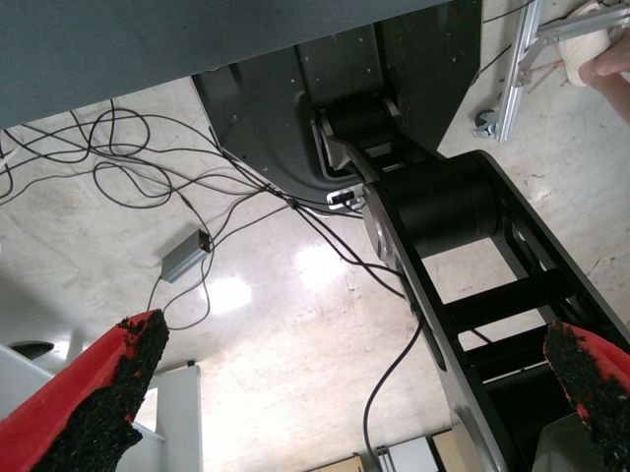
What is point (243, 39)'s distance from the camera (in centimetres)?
18.0

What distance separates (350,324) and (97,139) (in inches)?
59.23

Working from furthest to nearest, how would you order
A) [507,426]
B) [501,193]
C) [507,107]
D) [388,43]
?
[507,107] > [388,43] > [501,193] > [507,426]

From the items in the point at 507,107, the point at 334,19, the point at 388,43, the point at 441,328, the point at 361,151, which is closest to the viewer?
the point at 334,19

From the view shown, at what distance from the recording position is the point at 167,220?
4.458 ft

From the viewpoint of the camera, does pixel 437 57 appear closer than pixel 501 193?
No

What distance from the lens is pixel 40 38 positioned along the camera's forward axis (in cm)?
16.0

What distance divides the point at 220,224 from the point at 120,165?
0.390m

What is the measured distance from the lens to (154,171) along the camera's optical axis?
1.218 meters

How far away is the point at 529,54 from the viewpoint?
45.69 inches

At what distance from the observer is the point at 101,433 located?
0.230ft

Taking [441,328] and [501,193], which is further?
[501,193]

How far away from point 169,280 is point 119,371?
4.718 ft

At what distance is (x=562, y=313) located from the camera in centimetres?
40.8

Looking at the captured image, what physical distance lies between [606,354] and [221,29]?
186mm

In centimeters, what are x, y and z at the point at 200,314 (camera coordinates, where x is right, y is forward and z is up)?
(-55.9, 176.9, -33.7)

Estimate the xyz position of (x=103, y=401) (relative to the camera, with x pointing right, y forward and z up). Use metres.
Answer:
(-0.040, 0.070, -0.030)

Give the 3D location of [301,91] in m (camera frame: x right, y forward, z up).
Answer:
(-0.043, 0.827, 0.322)

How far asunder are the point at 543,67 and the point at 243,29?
4.783 ft

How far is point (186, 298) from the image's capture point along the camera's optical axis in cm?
167.0

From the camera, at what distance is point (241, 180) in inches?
51.98

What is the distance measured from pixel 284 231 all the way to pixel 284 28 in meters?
1.361

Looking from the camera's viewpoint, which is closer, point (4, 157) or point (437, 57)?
point (437, 57)
